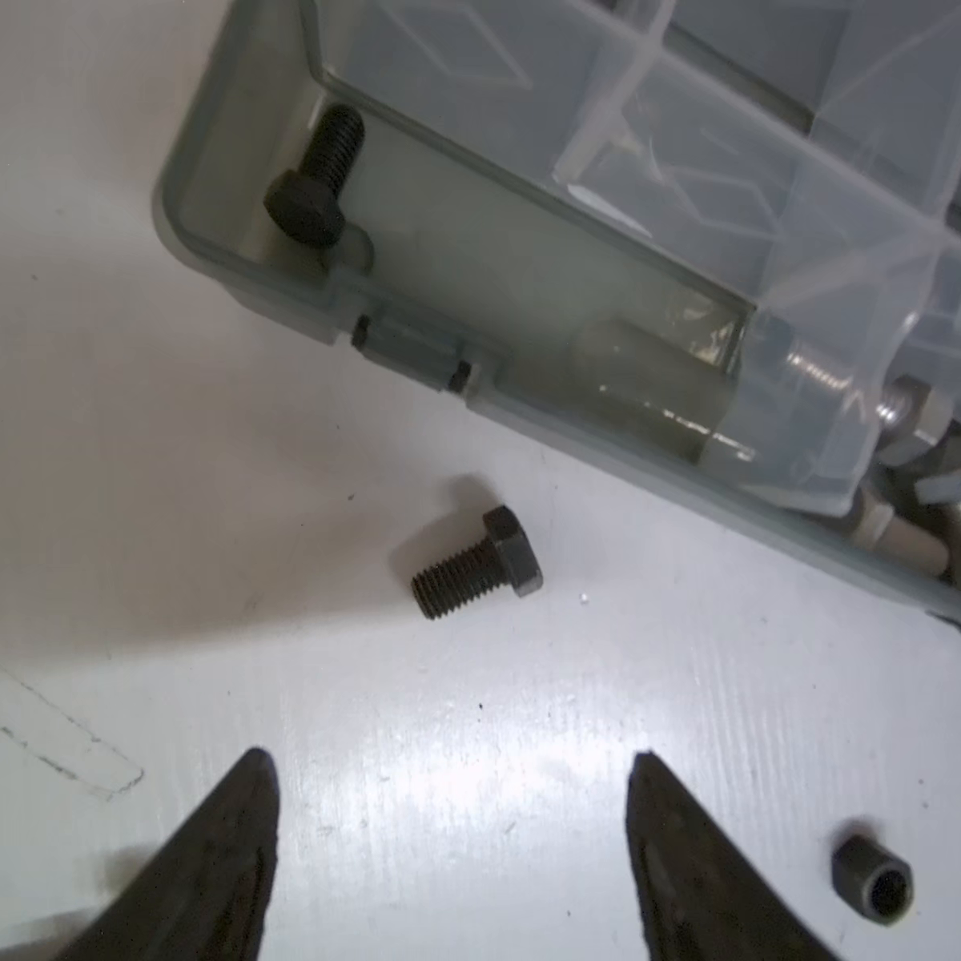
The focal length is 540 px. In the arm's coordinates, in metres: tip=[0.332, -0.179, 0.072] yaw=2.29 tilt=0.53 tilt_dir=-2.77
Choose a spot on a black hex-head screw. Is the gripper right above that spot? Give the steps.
Black hex-head screw: pixel (304, 191)
Spot straight below the gripper: (407, 674)
Gap right in the picture ≈ -0.028 m
Gap up in the picture ≈ 0.116 m
Picture right, in the arm's axes = (cos(yaw), sin(yaw)) = (cos(2.29), sin(2.29)) = (-0.659, 0.752)
Picture up, in the arm's axes = (-sin(yaw), cos(yaw)) = (-0.752, -0.659)
Move = gap right × picture right + gap up × picture up = -0.028 × (-0.659, 0.752) + 0.116 × (-0.752, -0.659) = (-0.069, -0.098) m
New position = tip + move = (0.332, -0.179) + (-0.069, -0.098) = (0.263, -0.277) m
Length of the move = √((-0.069)² + (-0.098)²) = 0.120 m
Lined up (within 0.02 m)? 0.120 ≥ 0.02, so no
